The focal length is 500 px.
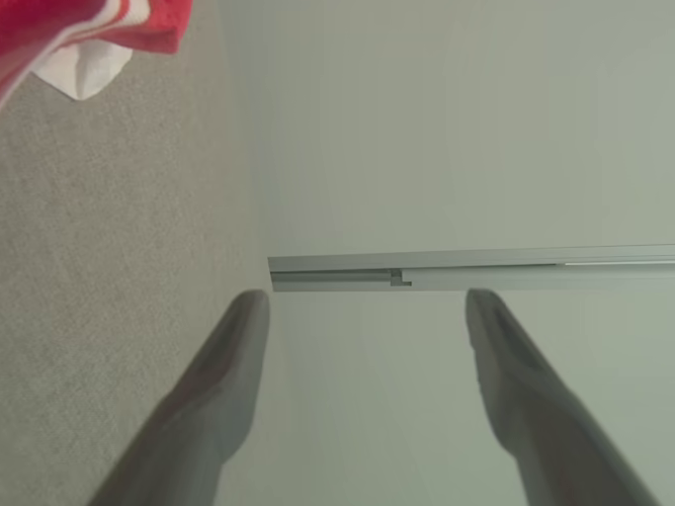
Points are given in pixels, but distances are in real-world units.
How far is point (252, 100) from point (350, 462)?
0.707 meters

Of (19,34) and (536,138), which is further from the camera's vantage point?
(536,138)

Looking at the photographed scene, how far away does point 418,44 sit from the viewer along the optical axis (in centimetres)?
63.9

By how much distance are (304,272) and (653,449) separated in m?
0.734

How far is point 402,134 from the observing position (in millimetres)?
692

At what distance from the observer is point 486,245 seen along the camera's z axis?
75.1 cm

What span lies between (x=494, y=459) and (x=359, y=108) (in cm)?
70.9

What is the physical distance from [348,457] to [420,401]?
20.4 cm

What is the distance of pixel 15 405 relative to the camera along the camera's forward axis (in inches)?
5.96

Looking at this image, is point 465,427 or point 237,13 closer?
point 237,13

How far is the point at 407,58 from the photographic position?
0.648 meters

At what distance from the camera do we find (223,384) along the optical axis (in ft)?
0.265

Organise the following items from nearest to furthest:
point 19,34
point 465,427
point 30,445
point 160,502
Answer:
point 160,502, point 19,34, point 30,445, point 465,427

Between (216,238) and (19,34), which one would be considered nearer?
(19,34)

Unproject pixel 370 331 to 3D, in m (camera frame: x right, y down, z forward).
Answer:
(0.060, 0.135, 0.853)

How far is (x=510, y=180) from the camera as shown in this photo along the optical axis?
70.1 cm

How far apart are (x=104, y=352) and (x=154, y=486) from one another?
14.0 centimetres

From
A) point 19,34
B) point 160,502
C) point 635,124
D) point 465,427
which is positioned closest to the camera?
point 160,502

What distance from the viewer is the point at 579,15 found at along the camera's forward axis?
1.957 feet

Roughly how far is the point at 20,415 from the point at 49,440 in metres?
0.015

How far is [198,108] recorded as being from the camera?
0.288 metres

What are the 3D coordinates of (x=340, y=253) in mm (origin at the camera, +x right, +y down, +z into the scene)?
(7, 1, 789)

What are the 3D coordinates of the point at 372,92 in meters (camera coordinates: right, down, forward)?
(0.050, -0.215, 0.674)
